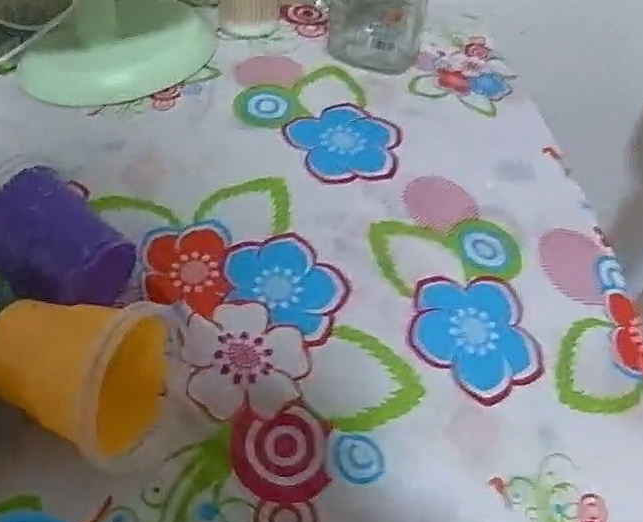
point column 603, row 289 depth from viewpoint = 379 mm
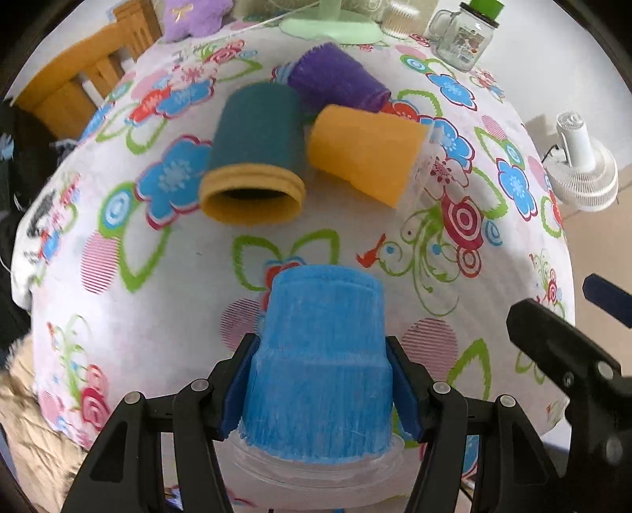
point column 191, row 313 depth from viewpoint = 155 mm
